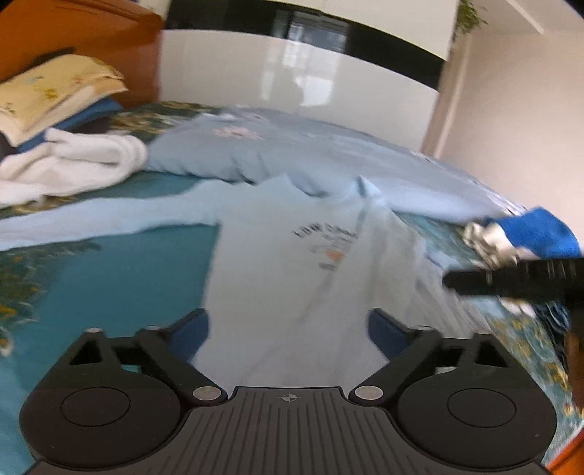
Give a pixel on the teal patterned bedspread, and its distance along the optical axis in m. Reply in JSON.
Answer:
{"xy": [110, 285], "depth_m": 0.219}

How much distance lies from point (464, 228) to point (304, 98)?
154.6 cm

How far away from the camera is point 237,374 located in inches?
6.95

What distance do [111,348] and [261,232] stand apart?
11.46 inches

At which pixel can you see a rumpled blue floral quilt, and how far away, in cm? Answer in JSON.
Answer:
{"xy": [310, 154], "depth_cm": 55.7}

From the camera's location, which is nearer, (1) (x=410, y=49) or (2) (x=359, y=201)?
(2) (x=359, y=201)

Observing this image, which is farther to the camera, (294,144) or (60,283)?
(294,144)

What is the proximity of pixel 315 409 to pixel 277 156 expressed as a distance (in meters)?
0.51

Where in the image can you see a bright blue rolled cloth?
[540, 234]

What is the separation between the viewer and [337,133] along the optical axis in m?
1.06

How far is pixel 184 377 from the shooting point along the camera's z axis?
0.218ft

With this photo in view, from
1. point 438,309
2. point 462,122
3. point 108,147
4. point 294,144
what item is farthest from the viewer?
point 462,122

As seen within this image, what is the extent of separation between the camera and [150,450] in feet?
0.13

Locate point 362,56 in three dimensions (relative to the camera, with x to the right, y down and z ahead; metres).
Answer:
(0.518, -1.381, 1.534)

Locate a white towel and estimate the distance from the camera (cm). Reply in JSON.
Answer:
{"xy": [73, 164], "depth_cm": 36.5}

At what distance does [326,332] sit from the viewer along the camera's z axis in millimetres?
231

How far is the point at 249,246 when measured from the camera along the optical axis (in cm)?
32.3

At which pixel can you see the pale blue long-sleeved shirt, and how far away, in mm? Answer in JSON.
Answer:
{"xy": [277, 278], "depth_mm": 284}

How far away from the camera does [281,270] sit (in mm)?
297

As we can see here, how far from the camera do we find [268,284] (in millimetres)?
273

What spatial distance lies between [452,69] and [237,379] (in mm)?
4235

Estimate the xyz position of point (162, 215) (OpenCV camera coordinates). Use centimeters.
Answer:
(-16.4, -4.6, 32.5)
